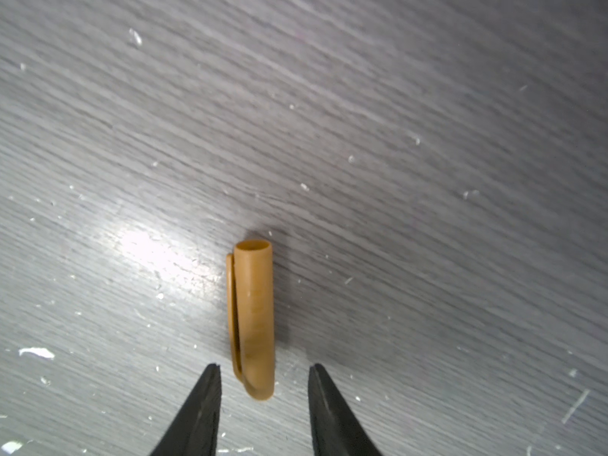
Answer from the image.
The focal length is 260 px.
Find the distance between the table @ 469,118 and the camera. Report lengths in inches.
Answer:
3.5
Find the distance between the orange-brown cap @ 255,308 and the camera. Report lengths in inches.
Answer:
3.4
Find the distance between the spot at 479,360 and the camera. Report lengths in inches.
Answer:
4.4
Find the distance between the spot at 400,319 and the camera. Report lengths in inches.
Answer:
4.1
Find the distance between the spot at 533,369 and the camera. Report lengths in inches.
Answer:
4.5
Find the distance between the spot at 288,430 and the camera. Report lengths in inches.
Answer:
4.5
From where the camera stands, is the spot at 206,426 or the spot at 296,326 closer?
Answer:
spot at 206,426
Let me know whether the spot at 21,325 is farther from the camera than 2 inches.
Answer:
Yes.
